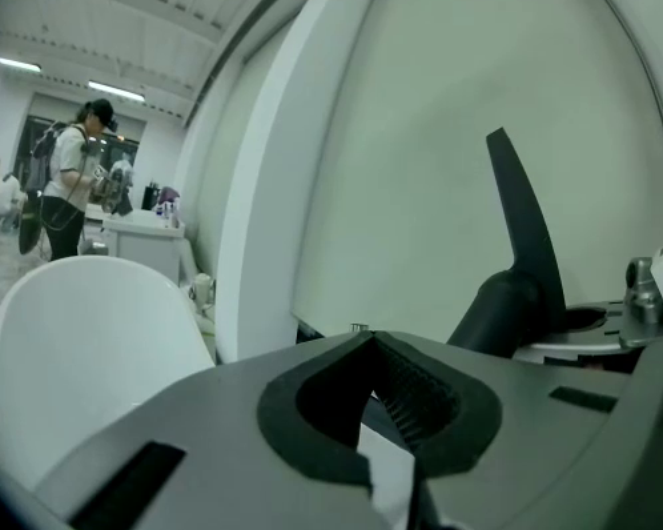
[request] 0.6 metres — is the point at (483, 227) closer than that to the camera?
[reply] yes
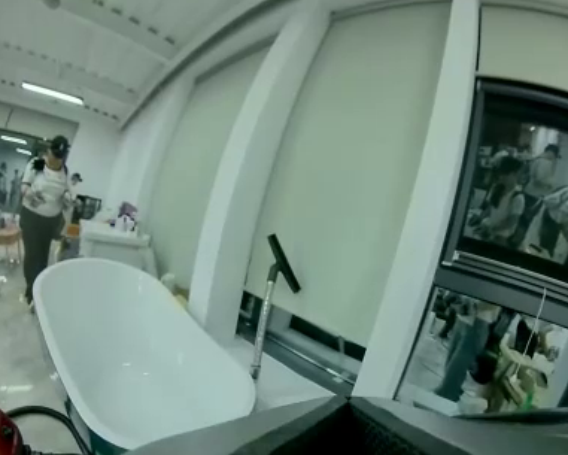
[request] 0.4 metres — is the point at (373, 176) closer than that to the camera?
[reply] no
